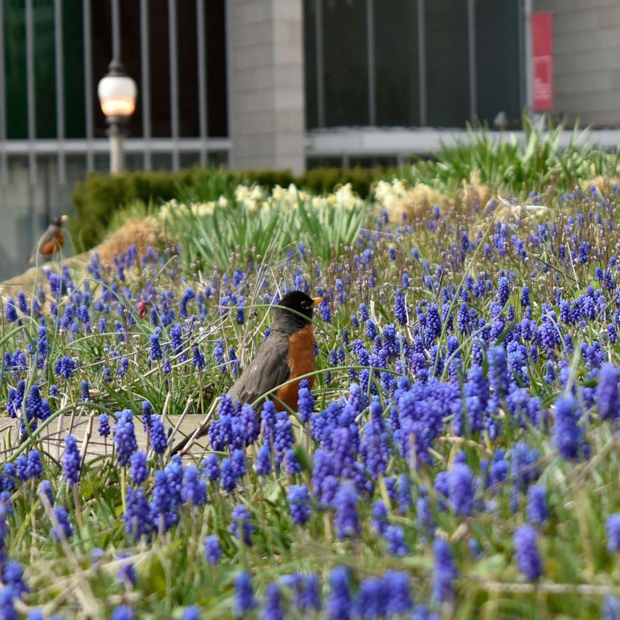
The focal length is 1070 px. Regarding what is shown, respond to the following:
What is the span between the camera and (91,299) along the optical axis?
5.83 m

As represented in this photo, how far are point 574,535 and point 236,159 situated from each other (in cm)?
2403

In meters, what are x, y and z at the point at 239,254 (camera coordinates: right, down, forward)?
(-0.46, -0.36, 6.95)

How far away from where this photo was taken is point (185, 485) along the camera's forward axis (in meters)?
2.29

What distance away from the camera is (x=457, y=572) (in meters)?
1.51

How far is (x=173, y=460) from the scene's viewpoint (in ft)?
8.43

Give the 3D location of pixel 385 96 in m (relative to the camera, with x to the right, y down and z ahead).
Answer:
(1.86, -5.27, 26.50)

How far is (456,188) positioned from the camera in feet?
29.4

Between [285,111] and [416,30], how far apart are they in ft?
14.9

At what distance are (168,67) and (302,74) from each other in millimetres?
3262

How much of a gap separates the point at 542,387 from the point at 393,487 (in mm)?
1054

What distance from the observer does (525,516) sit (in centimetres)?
198

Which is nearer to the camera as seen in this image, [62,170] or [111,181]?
[111,181]

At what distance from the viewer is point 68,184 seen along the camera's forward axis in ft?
81.8

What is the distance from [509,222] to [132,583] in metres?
4.79

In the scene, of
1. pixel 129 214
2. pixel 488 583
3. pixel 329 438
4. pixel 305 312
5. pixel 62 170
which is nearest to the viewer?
pixel 488 583

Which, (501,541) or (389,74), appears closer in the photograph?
(501,541)

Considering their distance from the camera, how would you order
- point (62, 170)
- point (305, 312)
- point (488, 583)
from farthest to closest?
1. point (62, 170)
2. point (305, 312)
3. point (488, 583)

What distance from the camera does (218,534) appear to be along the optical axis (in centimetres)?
246

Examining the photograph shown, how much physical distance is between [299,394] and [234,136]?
23390 millimetres

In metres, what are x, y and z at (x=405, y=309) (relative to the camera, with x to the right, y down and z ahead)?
(0.37, 0.00, 4.20)

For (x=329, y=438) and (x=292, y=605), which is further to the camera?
(x=329, y=438)

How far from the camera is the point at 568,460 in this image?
1.83 meters
